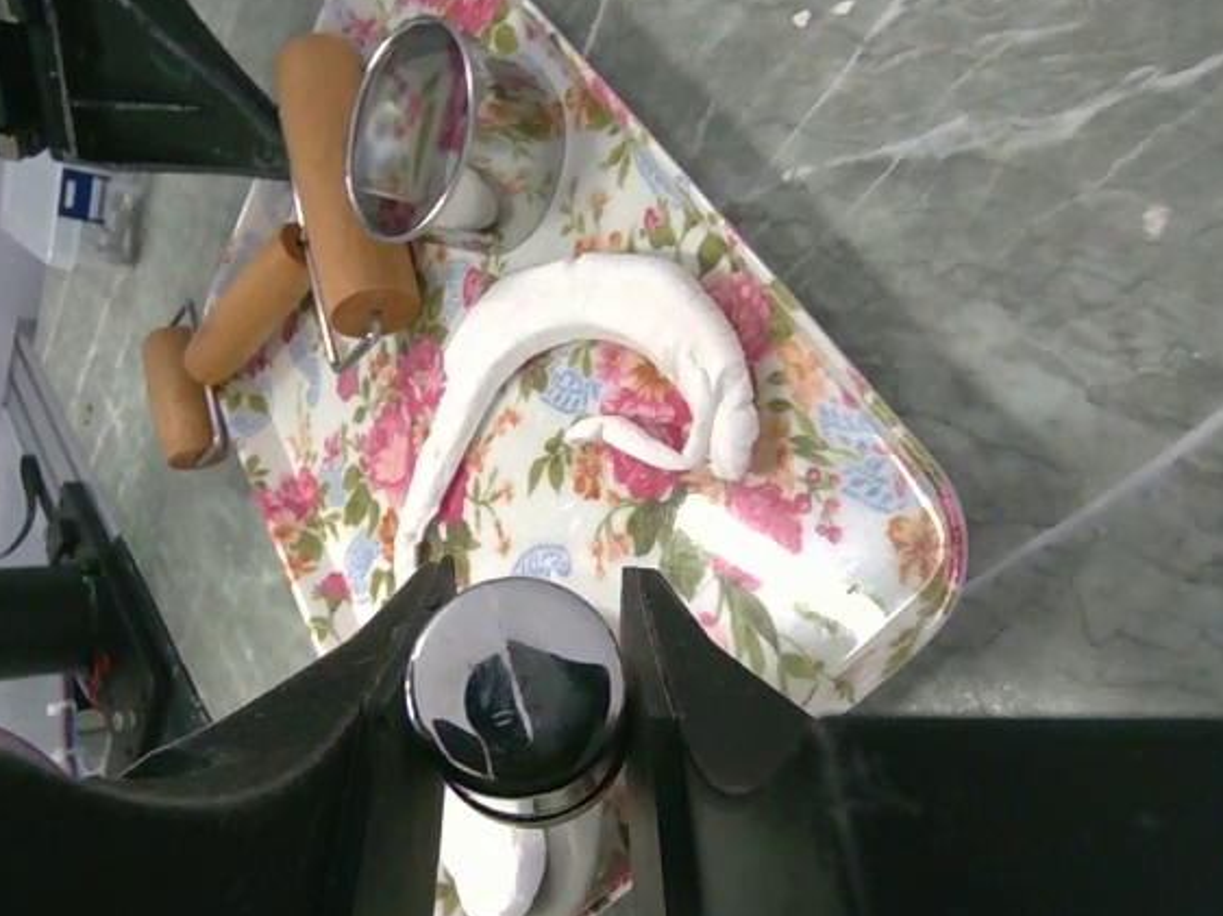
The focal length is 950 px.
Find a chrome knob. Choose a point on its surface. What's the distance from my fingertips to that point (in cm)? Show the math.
Where the fingertips would meet: pixel (548, 586), depth ~ 14.9 cm
Chrome knob: pixel (512, 666), depth ~ 10.3 cm
Forward = object depth - fingertip depth = 10.3 - 14.9 = -4.6 cm
Right of the fingertips ~ -0.2 cm
Down from the fingertips ~ 0.3 cm
Straight-line distance = sqrt(forward**2 + right**2 + down**2) = sqrt((-4.6)**2 + (-0.2)**2 + 0.3**2) = 4.6 cm
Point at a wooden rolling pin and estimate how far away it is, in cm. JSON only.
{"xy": [360, 266], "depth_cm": 29.2}
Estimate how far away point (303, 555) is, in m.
0.352
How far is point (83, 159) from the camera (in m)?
0.341
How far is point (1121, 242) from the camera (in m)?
0.165
